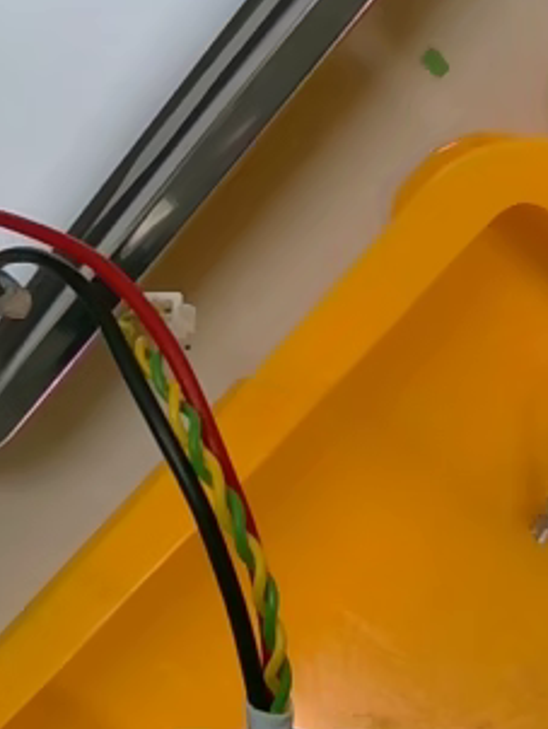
z offset pixel <527, 368> from pixel <170, 549> (cm): 4.4
distance camera to pixel <353, 191> (cm): 27.4
closer to viewer pixel <346, 611> vs pixel <8, 54>: pixel <8, 54>
depth of pixel <401, 491> (cm): 30.2
measured depth of pixel <117, 720> (cm): 34.1
